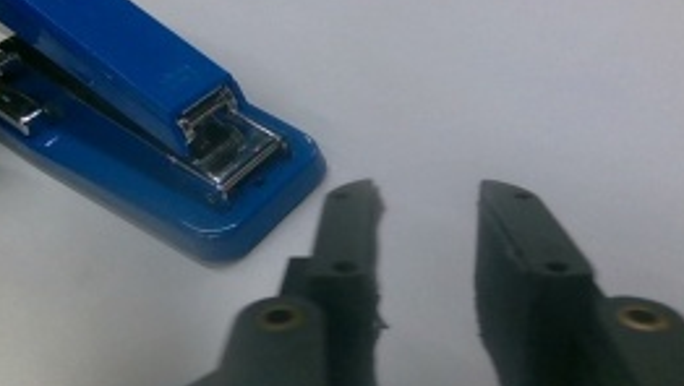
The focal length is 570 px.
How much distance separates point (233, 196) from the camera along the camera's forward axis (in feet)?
0.513

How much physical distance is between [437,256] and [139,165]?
0.297 ft

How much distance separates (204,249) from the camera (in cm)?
15.4

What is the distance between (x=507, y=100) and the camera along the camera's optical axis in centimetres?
19.3

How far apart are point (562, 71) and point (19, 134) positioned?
0.613ft

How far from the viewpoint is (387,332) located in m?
0.139

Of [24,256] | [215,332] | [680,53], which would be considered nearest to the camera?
[215,332]

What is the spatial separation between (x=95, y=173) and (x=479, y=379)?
4.92 inches

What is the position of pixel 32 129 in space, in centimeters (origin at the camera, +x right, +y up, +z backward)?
(-9.9, 2.1, -18.7)

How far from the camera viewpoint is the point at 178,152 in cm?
15.7

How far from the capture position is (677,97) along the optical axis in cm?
18.5

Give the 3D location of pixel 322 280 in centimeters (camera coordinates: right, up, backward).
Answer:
(-0.3, -1.2, -8.1)

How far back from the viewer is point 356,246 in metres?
0.087

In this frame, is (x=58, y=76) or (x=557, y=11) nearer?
(x=58, y=76)

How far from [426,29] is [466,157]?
74 mm

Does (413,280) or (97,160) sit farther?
(97,160)

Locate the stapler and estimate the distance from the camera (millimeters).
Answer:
(113, 76), 155 millimeters

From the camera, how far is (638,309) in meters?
0.064
